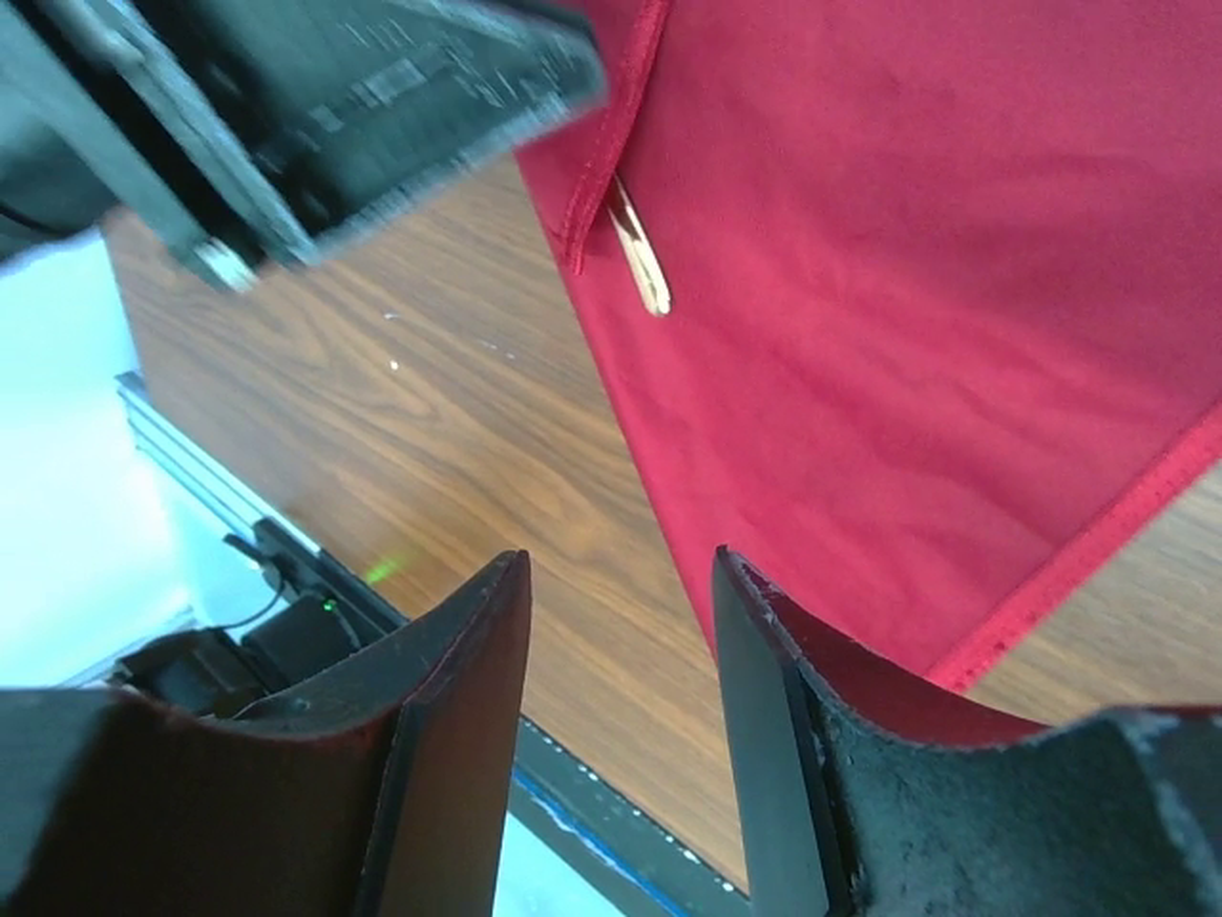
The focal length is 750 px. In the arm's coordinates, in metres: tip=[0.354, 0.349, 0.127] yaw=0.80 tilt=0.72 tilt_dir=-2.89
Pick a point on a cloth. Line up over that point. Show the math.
Cloth: at (927, 381)
Going straight down, the gripper lands at: (841, 384)
Offset right in the picture ≈ 0.024 m
Offset up in the picture ≈ 0.007 m
Picture right, in the arm's axes = (cos(yaw), sin(yaw)) = (cos(0.80), sin(0.80)) = (0.697, 0.717)
Picture up, in the arm's axes = (-sin(yaw), cos(yaw)) = (-0.717, 0.697)
Move = offset right × picture right + offset up × picture up = 0.024 × (0.697, 0.717) + 0.007 × (-0.717, 0.697) = (0.012, 0.022) m
New position = tip + move = (0.354, 0.349) + (0.012, 0.022) = (0.366, 0.371) m
Length of the move = √(0.012² + 0.022²) = 0.025 m
Lined up to begin with (within 0.02 m)? 0.025 ≥ 0.02, so no
